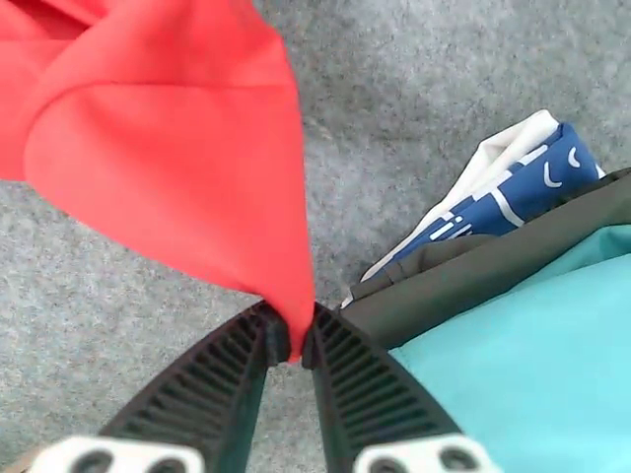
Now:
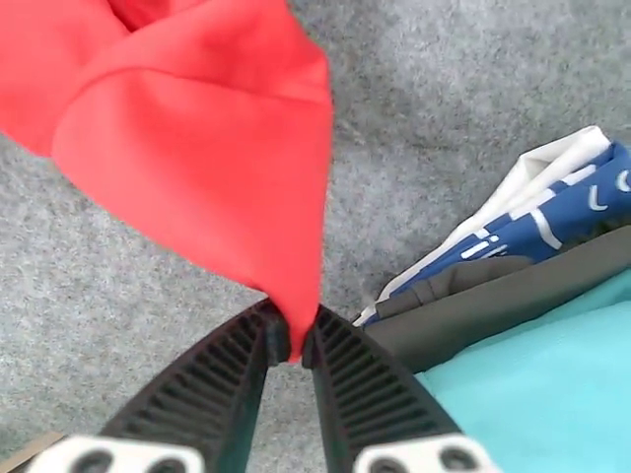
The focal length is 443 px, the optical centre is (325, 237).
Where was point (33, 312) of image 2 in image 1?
[20, 322]
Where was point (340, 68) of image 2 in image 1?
[303, 69]
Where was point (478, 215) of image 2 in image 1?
[445, 201]
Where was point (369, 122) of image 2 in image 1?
[334, 118]
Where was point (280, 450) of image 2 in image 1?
[273, 448]
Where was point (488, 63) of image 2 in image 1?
[440, 58]
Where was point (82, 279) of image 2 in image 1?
[67, 285]
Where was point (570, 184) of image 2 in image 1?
[525, 164]
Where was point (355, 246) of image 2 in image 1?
[331, 238]
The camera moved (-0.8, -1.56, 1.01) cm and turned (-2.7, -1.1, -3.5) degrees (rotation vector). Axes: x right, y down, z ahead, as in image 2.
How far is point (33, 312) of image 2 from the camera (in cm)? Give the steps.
In image 1: (20, 322)
Lens distortion: small
Corrected for the turn = (20, 322) rotated by (2.7, 1.1, 3.5) degrees = (31, 282)
Disparity in y = 282 - 312 = -30 px
Pixels from centre = 282 - 237 = 45 px
Depth = (focal length * move down - pixels from centre * move ahead) / disparity = (443 * (-1.56) - 45 * 1.01) / (-30) = (-691.08 - 45.45) / (-30) = -736.53 / (-30) = 24.6 cm
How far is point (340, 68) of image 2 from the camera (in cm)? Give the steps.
In image 1: (303, 69)
Lens distortion: small
Corrected for the turn = (303, 69) rotated by (2.7, 1.1, 3.5) degrees = (322, 44)
Disparity in y = 44 - 68 = -24 px
Pixels from centre = 44 - 237 = -193 px
Depth = (focal length * move down - pixels from centre * move ahead) / disparity = (443 * (-1.56) - (-193) * 1.01) / (-24) = (-691.08 - (-194.93)) / (-24) = -496.15 / (-24) = 20.7 cm
